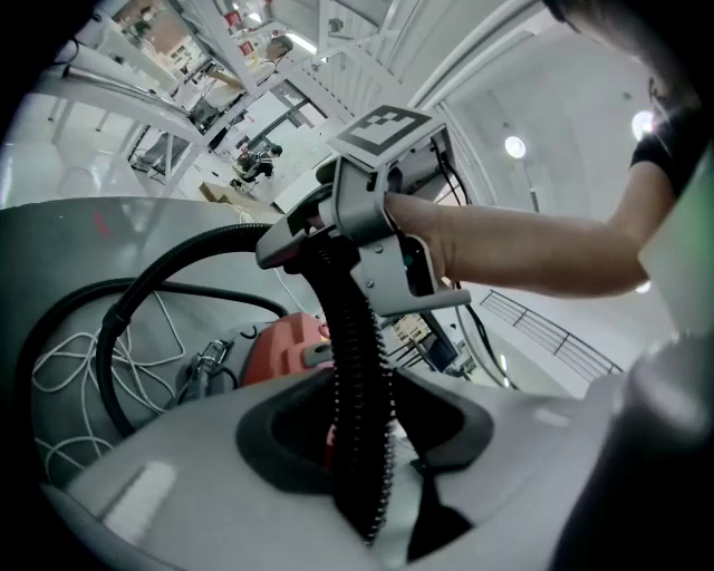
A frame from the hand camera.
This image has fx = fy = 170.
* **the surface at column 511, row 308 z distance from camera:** 4358 millimetres
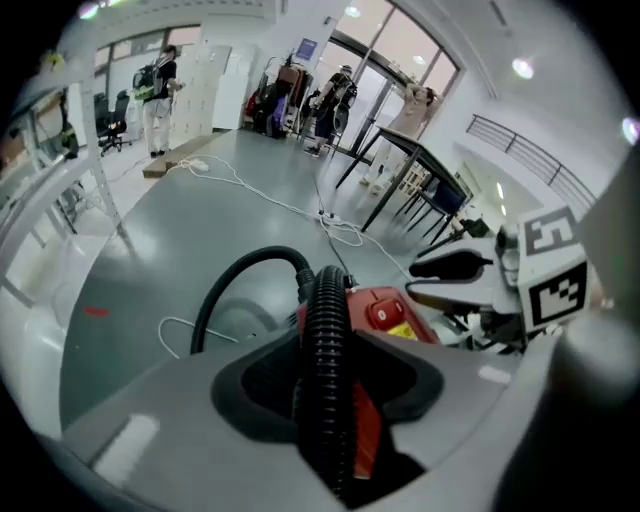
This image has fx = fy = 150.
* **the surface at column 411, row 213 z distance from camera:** 2181 millimetres
